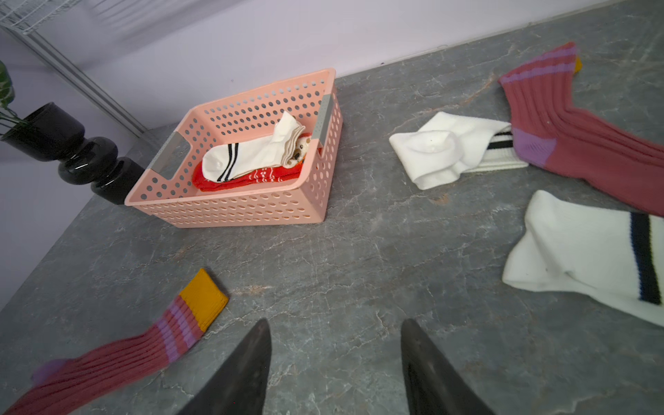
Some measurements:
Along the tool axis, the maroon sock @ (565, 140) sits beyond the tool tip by 181mm.
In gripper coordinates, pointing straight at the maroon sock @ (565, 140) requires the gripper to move up.
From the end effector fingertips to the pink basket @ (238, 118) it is 434mm.
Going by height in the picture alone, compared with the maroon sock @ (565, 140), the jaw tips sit lower.
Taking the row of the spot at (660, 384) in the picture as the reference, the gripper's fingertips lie above it.
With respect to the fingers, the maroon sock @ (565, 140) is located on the right.
